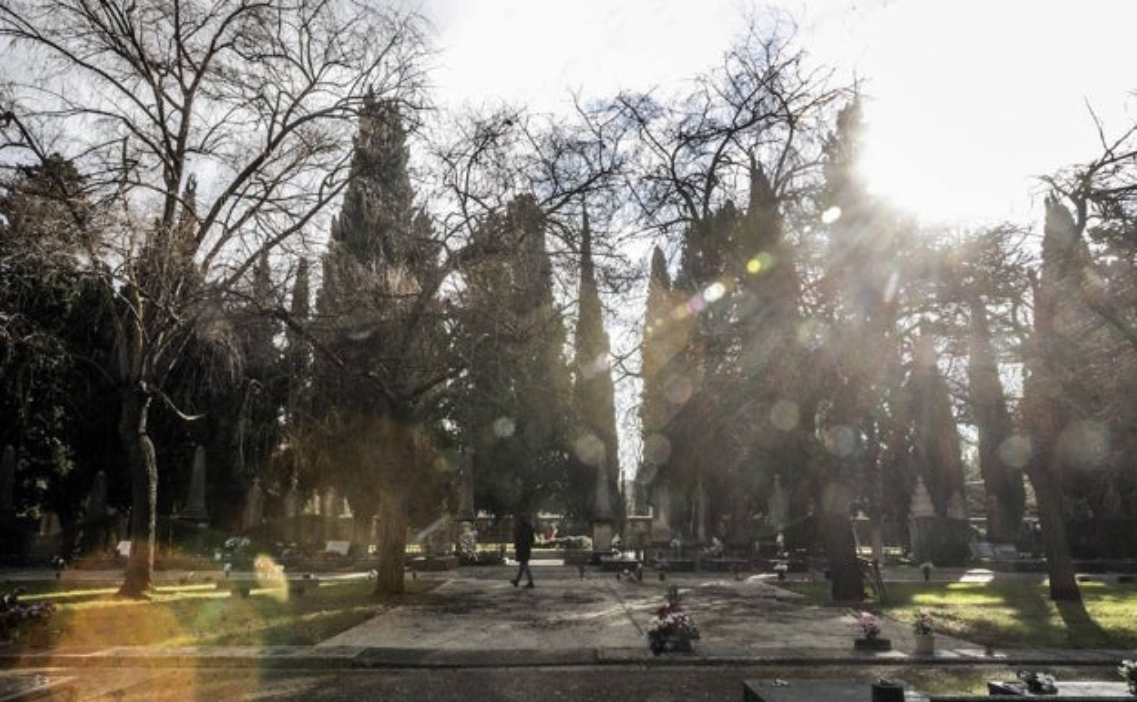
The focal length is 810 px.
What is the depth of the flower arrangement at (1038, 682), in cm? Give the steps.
Opposite edges: (1018, 678), (1056, 682)
Real size ≈ 26.7 cm
Apparent size = √((1056 − 1018)² + (682 − 678)²) = 38 px
Distance from the camera = focal length × real size / apparent size = 810 × 26.7 / 38 = 569.1 cm
